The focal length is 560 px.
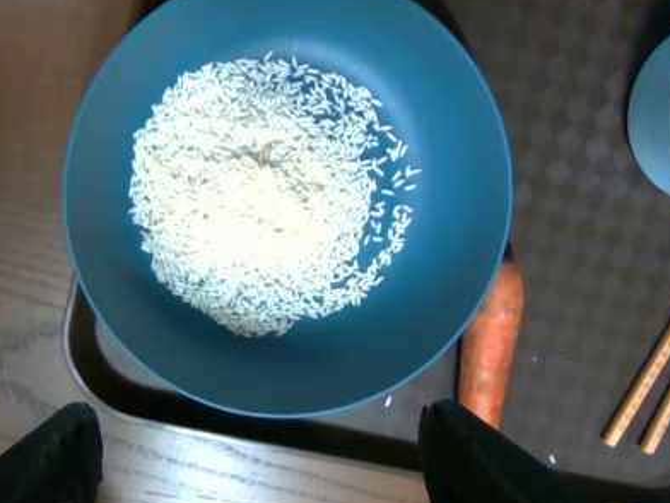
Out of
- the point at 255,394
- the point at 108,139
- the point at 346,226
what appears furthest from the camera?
the point at 346,226

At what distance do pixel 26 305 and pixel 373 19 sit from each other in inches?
8.89

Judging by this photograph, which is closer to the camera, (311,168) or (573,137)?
(311,168)

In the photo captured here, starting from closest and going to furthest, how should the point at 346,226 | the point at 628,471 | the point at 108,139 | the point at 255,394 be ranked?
the point at 108,139 < the point at 255,394 < the point at 346,226 < the point at 628,471

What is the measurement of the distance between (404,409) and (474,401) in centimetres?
4.0

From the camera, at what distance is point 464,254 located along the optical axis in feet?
0.944

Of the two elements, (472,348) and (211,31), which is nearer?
(211,31)

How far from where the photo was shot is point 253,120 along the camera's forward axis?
27.9 cm

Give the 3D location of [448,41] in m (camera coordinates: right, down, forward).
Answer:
(0.050, -0.094, 0.253)

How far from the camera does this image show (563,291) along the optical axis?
0.337m

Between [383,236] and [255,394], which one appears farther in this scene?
[383,236]

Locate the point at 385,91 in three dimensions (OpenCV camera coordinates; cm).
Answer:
(2.5, -8.2, 28.9)

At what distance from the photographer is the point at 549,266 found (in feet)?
1.090

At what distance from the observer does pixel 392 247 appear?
0.309 meters

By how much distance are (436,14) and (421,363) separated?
17.8cm

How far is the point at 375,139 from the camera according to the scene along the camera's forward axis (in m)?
0.296

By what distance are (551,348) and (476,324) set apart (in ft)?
0.205

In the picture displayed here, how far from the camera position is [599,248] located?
33.6 centimetres

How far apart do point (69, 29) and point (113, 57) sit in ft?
0.174

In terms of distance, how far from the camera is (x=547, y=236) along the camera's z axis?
329 mm

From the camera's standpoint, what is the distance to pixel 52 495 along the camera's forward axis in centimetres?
7.2

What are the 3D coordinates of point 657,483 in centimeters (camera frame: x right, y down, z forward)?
(19.8, 14.4, 37.6)

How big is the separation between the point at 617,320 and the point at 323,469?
0.631ft
